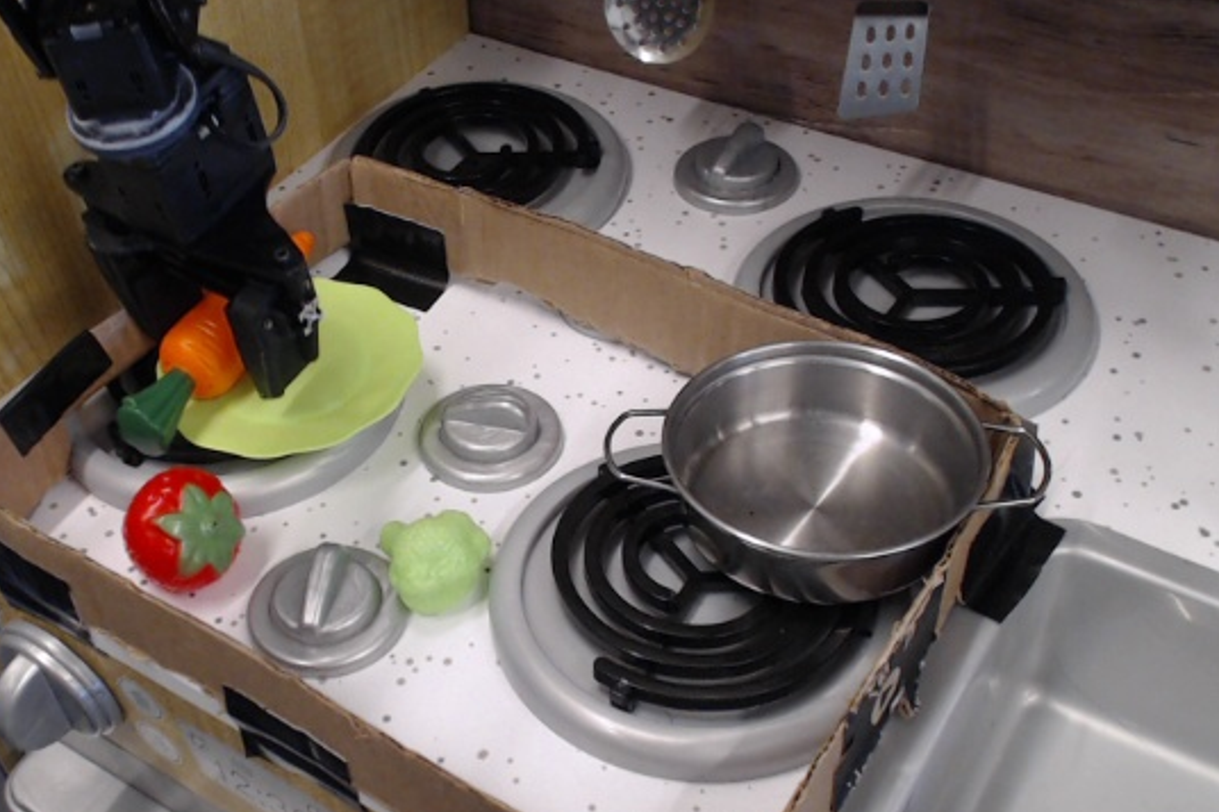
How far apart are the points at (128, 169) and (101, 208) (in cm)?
4.3
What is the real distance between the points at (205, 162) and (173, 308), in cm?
8.8
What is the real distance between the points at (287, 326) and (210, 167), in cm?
5.5
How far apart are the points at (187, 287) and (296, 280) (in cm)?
7.6
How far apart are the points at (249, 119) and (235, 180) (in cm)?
2.0
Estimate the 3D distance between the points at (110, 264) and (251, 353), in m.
0.063
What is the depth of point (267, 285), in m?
0.440
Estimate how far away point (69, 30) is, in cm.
38.1
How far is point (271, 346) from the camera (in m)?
0.453
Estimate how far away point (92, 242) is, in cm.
47.0
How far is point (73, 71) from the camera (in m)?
0.392
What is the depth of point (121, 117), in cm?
40.5
